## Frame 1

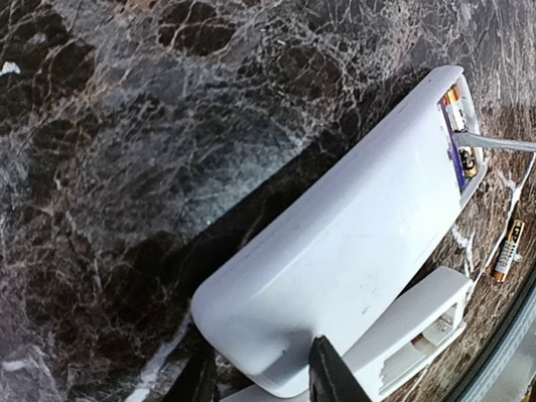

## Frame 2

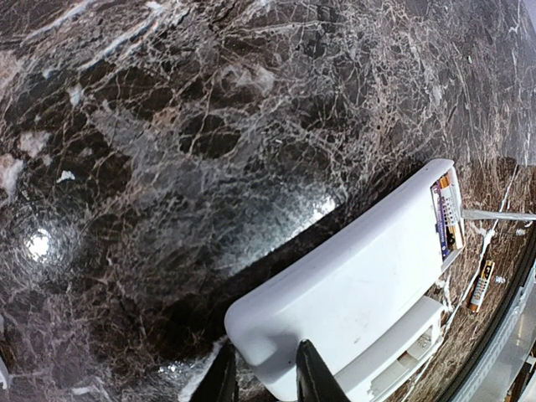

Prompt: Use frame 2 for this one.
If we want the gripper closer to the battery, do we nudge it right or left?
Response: right

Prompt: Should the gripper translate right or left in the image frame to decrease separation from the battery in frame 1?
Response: right

